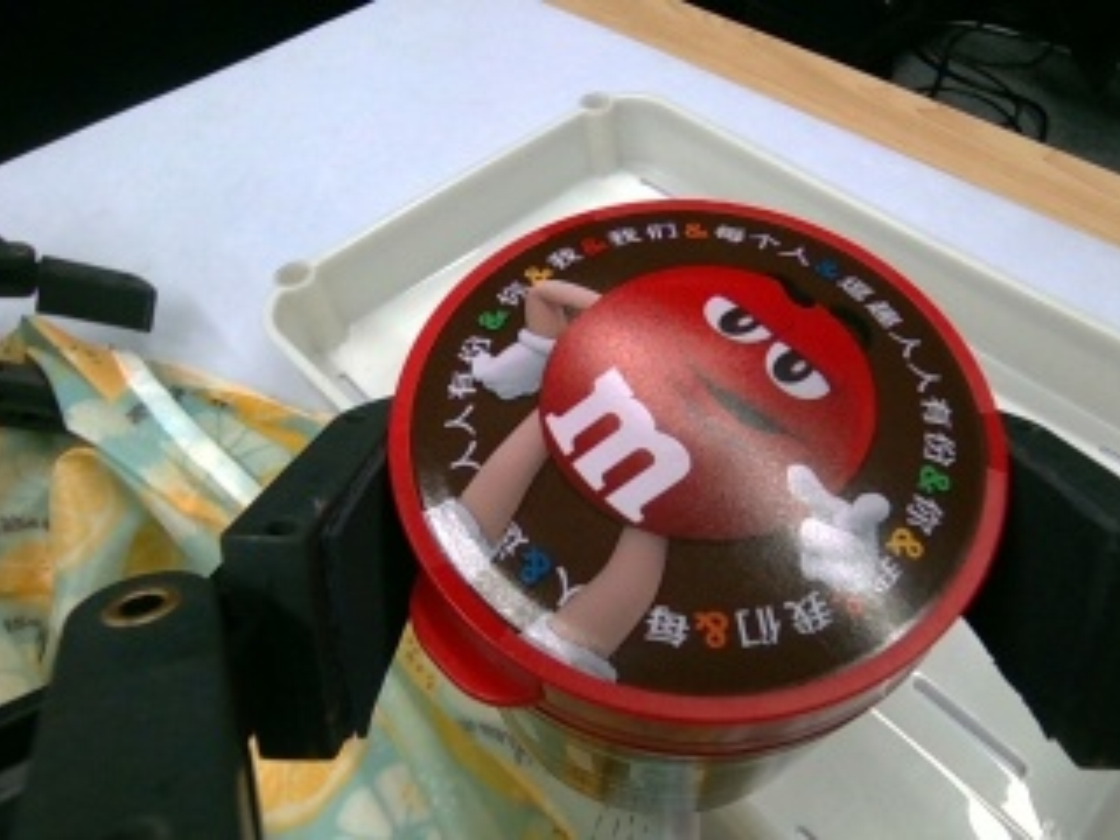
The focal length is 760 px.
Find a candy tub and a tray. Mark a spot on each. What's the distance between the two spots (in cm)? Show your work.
Candy tub: at (694, 474), depth ≈ 7.9 cm
Tray: at (1097, 404), depth ≈ 27.1 cm
Offset in the image plane ≈ 16.6 cm
Depth offset = 27.1 - 7.9 = 19.2 cm
Straight-line distance = sqrt(offset in the image plane^2 + depth offset^2) = sqrt(16.6^2 + 19.2^2) = 25.4 cm
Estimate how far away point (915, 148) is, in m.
0.417
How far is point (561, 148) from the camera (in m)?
0.355
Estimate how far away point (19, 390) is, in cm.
24.3
